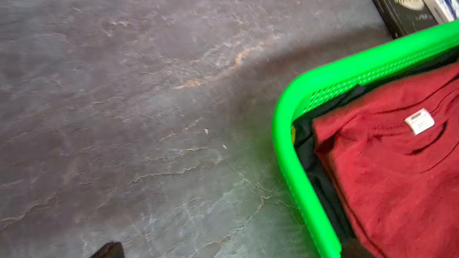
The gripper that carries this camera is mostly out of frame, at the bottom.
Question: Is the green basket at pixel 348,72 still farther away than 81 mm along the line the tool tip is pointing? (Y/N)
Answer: Y.

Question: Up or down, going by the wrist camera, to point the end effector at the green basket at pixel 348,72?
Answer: up

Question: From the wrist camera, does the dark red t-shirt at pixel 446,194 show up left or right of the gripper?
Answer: right

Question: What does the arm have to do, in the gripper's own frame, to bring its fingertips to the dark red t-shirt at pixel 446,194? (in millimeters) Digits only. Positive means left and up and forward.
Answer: [-249, -97, 134]

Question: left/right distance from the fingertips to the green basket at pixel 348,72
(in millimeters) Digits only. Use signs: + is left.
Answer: -125

